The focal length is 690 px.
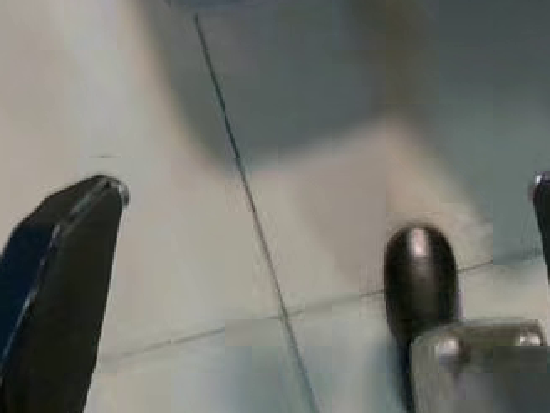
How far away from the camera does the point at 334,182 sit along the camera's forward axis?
0.683m

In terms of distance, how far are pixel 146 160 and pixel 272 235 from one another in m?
0.151

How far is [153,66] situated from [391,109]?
0.245 m

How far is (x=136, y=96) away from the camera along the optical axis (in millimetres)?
703

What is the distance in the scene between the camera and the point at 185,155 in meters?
0.704

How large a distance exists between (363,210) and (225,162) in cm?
14.6

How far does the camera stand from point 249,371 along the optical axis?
72.8 cm

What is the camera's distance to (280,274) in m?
0.705

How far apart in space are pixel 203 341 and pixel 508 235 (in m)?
0.323

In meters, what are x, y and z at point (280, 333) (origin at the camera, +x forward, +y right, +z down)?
(0.717, 0.006, 0.127)

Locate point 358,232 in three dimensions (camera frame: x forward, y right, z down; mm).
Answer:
(687, 82, 25)

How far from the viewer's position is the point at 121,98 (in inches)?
27.79

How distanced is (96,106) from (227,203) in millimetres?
170

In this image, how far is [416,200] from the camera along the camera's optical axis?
0.672 metres

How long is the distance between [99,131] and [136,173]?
2.31 inches

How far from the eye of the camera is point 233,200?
2.304ft

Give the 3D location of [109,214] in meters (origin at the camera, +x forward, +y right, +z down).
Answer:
(0.107, -0.025, 0.001)

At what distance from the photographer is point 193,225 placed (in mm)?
713
